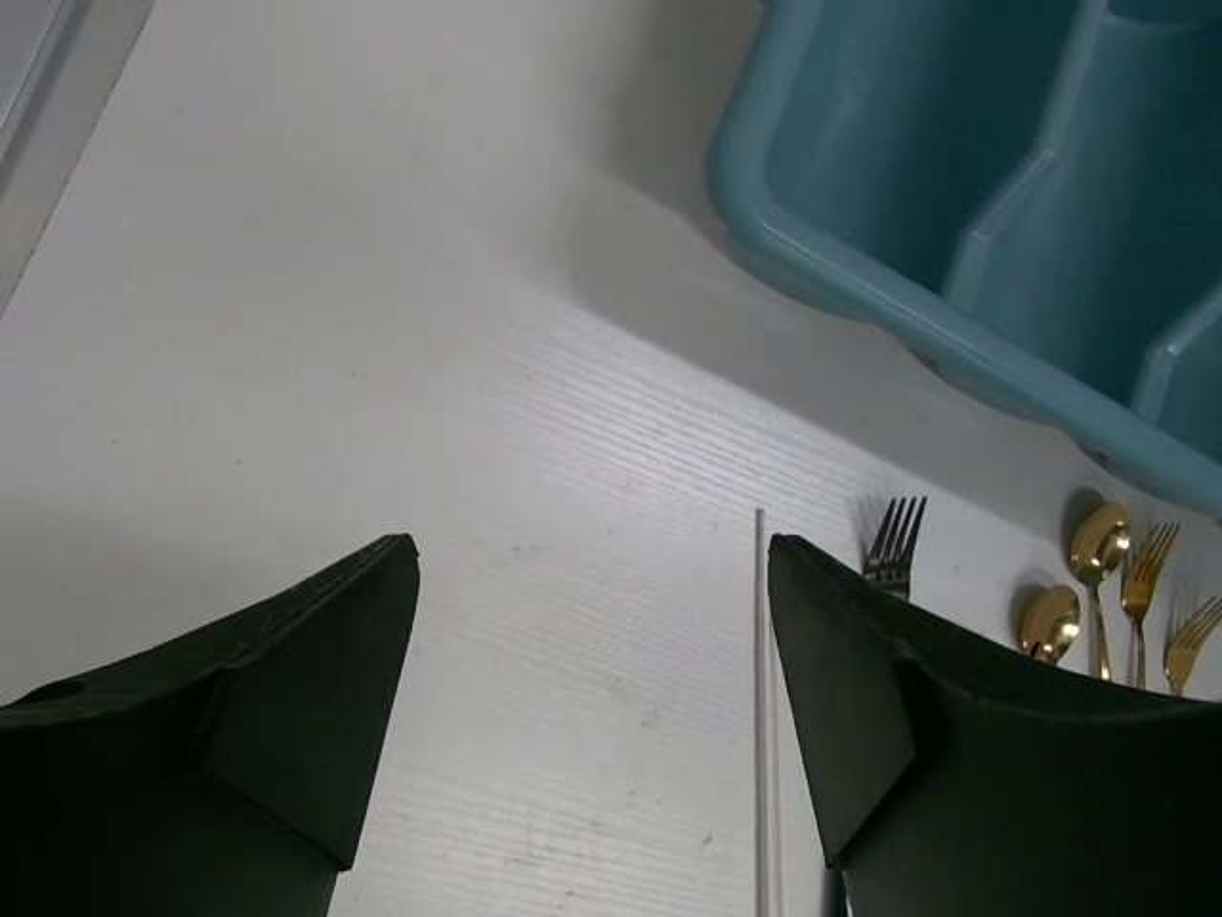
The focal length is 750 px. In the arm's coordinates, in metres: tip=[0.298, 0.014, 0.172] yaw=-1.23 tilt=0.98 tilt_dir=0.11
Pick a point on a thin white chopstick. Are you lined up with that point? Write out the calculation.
Thin white chopstick: pixel (760, 707)
Going straight down, the gripper lands at: (475, 530)
Offset right in the image ≈ 0.131 m
Offset up in the image ≈ -0.085 m
Image right, in the arm's axes = (cos(yaw), sin(yaw)) = (cos(-1.23), sin(-1.23)) = (0.334, -0.942)
Image up, in the arm's axes = (-sin(yaw), cos(yaw)) = (0.942, 0.334)
Move = offset right * image right + offset up * image up = 0.131 * (0.334, -0.942) + (-0.085) * (0.942, 0.334) = (-0.036, -0.152) m
Target = tip + move = (0.298, 0.014) + (-0.036, -0.152) = (0.262, -0.138) m
Distance to move = sqrt((-0.036)^2 + (-0.152)^2) = 0.156 m
Lined up (within 0.02 m)? 0.156 >= 0.02, so no
